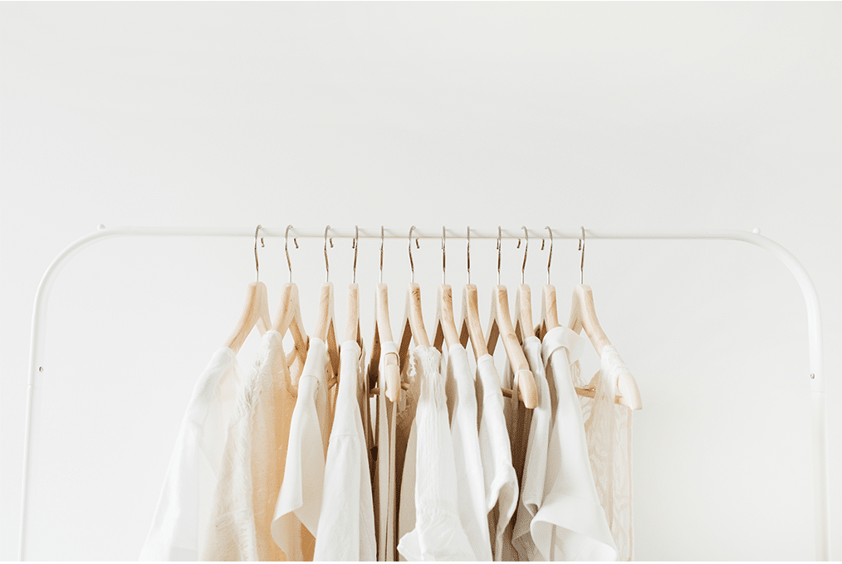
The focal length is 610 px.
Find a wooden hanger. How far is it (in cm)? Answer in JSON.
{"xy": [509, 339], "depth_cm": 73.8}
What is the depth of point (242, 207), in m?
1.10
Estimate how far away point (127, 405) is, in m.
1.08
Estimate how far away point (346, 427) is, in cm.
65.2
